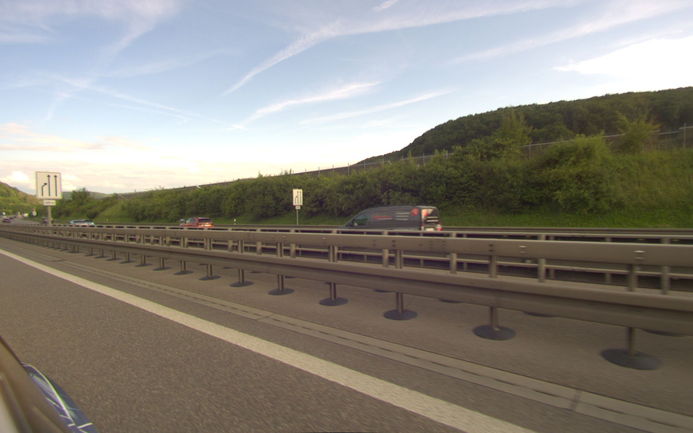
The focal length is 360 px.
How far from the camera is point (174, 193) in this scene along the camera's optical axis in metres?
67.8

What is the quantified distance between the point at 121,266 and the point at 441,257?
1024 centimetres

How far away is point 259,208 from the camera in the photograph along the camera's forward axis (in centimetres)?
4267

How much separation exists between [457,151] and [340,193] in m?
12.2

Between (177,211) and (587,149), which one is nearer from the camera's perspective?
(587,149)

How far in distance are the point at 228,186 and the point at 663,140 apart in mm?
48727

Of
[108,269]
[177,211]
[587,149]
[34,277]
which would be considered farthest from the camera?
[177,211]

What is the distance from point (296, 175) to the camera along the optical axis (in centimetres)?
5241

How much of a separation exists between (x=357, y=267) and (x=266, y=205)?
1324 inches

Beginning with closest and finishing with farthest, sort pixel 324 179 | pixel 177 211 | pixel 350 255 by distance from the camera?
1. pixel 350 255
2. pixel 324 179
3. pixel 177 211

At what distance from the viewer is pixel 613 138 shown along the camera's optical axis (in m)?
29.4

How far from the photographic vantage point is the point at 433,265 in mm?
6396

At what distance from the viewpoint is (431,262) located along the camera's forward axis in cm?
652

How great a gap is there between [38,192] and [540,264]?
2667cm

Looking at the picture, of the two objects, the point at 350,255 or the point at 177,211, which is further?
the point at 177,211

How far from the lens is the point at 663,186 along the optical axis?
23010mm

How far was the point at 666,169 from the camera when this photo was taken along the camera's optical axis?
24.2m

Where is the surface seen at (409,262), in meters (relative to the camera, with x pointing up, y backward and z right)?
(-0.87, -6.81, 1.30)

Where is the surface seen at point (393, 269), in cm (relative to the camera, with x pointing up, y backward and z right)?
(-140, -954, 139)

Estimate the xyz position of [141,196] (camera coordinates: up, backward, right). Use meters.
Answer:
(3.91, -79.19, -43.86)

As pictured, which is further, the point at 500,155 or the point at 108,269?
the point at 500,155

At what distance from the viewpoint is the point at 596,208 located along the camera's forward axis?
78.1ft

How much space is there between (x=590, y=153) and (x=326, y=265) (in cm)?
2309
